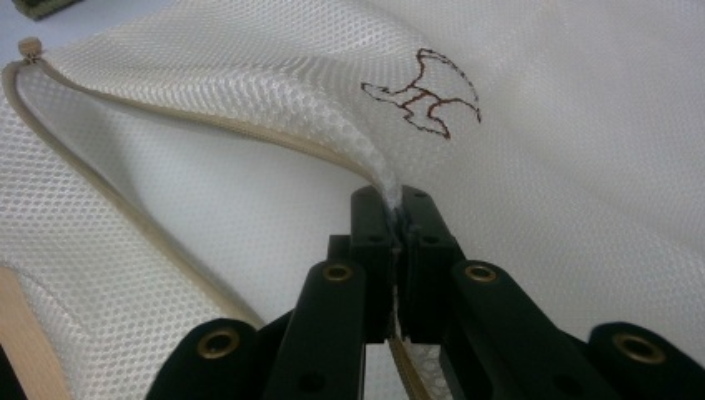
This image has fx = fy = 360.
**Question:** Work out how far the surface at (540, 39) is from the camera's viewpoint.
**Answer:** 25.7 cm

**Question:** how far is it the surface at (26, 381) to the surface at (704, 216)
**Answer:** 37.9 cm

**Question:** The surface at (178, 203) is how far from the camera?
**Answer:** 19.6 cm

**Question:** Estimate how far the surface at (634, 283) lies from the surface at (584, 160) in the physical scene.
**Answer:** 7.4 cm

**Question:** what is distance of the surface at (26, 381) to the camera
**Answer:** 18.8 cm

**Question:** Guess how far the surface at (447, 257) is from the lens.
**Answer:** 7.9 cm

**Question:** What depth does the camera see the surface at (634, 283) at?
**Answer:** 18.5 cm

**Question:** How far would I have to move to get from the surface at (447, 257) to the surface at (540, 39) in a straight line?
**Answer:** 24.7 cm

